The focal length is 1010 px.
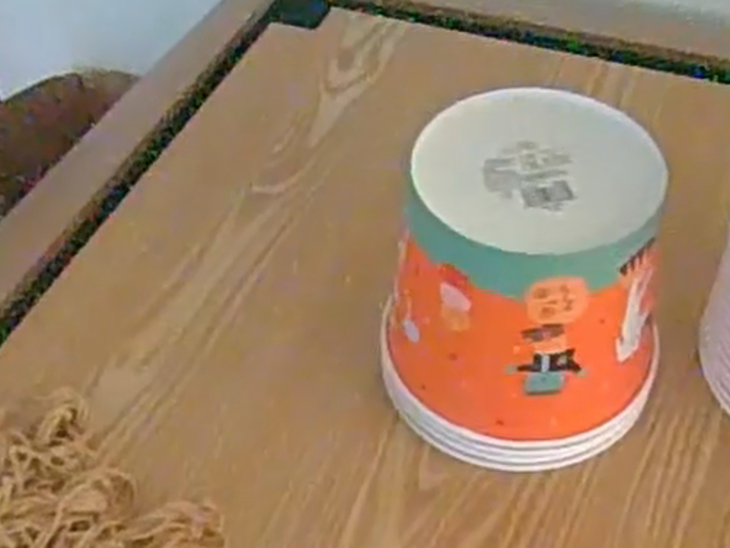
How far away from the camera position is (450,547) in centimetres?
53.3

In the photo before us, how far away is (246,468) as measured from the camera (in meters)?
0.579

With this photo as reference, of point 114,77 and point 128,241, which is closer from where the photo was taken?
point 128,241

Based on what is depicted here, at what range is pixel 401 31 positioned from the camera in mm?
847

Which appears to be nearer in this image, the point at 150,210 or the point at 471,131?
the point at 471,131

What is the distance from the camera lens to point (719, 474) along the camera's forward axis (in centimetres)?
56.2

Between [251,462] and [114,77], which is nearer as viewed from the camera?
[251,462]

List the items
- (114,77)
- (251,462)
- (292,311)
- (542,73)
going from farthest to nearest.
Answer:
(114,77), (542,73), (292,311), (251,462)

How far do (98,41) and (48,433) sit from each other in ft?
2.403

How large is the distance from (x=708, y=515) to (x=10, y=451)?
37.5 centimetres

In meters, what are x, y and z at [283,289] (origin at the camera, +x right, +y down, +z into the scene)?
(-0.054, 0.010, 0.674)

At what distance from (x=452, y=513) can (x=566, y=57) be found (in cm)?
43.0

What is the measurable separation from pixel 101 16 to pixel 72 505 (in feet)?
2.593

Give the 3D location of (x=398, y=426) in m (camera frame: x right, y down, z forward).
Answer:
(0.020, 0.089, 0.588)

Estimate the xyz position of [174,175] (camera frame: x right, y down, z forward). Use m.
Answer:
(-0.140, -0.072, 0.744)

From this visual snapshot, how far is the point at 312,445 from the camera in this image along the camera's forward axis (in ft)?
1.937

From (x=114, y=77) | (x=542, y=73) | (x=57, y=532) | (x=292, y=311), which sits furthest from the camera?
(x=114, y=77)

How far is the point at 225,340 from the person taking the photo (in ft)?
2.131

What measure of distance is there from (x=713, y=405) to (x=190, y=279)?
1.129 feet

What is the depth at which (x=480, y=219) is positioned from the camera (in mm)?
490

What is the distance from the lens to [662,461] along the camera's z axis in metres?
0.569

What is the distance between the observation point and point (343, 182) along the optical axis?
725 mm

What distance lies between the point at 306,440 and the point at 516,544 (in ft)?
0.449
